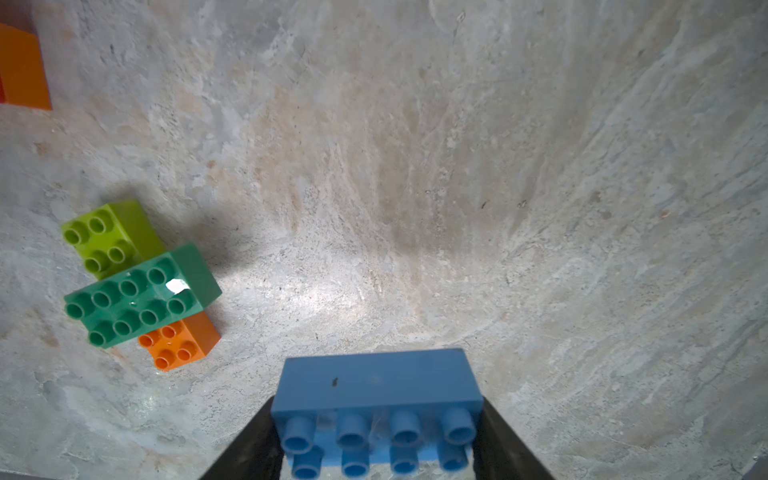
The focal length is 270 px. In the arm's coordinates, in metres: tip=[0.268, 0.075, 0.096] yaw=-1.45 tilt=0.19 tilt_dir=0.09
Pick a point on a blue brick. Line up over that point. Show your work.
Blue brick: pixel (366, 409)
Where the gripper would land: (373, 407)
Gap right in the picture ~ -0.002 m
Gap up in the picture ~ 0.013 m
Picture right, in the arm's axes = (cos(yaw), sin(yaw)) = (cos(-1.45), sin(-1.45)) = (0.121, -0.993)
Picture up, in the arm's axes = (-sin(yaw), cos(yaw)) = (0.993, 0.121)
Move = gap right * picture right + gap up * picture up = -0.002 * (0.121, -0.993) + 0.013 * (0.993, 0.121) = (0.013, 0.004) m
New position = tip + move = (0.268, 0.075) + (0.013, 0.004) = (0.281, 0.079) m
Distance to move = sqrt(0.013**2 + 0.004**2) = 0.014 m
Lined up before the move (within 0.02 m)? 0.014 < 0.02, so yes
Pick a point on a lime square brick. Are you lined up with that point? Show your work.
Lime square brick: pixel (113, 237)
Where the gripper would land: (373, 407)
Gap right in the picture ~ -0.142 m
Gap up in the picture ~ 0.042 m
Picture right, in the arm's axes = (cos(yaw), sin(yaw)) = (cos(-1.45), sin(-1.45)) = (0.121, -0.993)
Picture up, in the arm's axes = (-sin(yaw), cos(yaw)) = (0.993, 0.121)
Move = gap right * picture right + gap up * picture up = -0.142 * (0.121, -0.993) + 0.042 * (0.993, 0.121) = (0.025, 0.146) m
New position = tip + move = (0.268, 0.075) + (0.025, 0.146) = (0.293, 0.221) m
Distance to move = sqrt(0.025**2 + 0.146**2) = 0.148 m
Lined up (within 0.02 m)? 0.148 >= 0.02, so no
